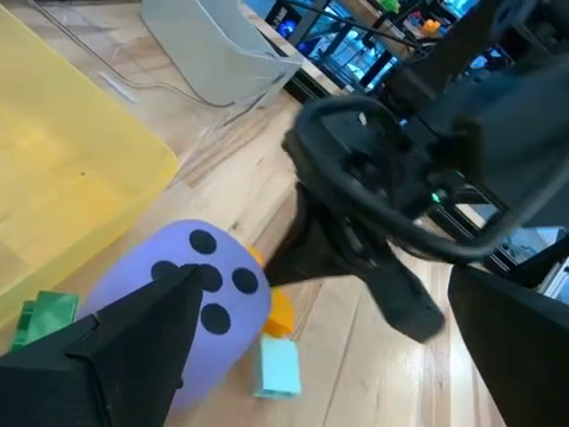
If you average the pixel positions of the blue block located at (279, 386) and the purple die located at (190, 242), is the result to the left or right of the blue block located at (279, 386)?
left
To centre the yellow tray located at (42, 167) by trimming the frame, which side should I trim, left or right?
right
Sweeping your eyes across from the left edge, would the yellow tray located at (42, 167) be seen after or before the midpoint?
before
If this photo were flipped upside down, would the purple die located at (190, 242) appear below the blue block located at (279, 386)?
yes
If the gripper's shell got scuffed by the purple die located at (190, 242), which side, right or left in the camera's view, would the scuff least likely be on?
right
